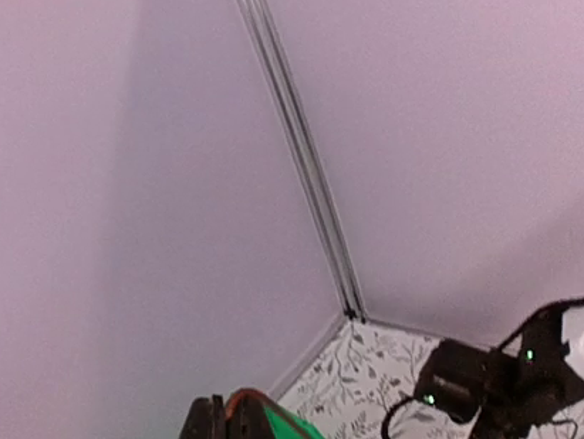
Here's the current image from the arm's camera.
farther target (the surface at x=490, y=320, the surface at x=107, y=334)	The surface at x=490, y=320
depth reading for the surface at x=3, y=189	462 millimetres
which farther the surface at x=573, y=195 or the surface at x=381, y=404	The surface at x=381, y=404
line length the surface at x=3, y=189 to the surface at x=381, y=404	609 millimetres
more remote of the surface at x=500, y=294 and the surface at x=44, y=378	The surface at x=500, y=294
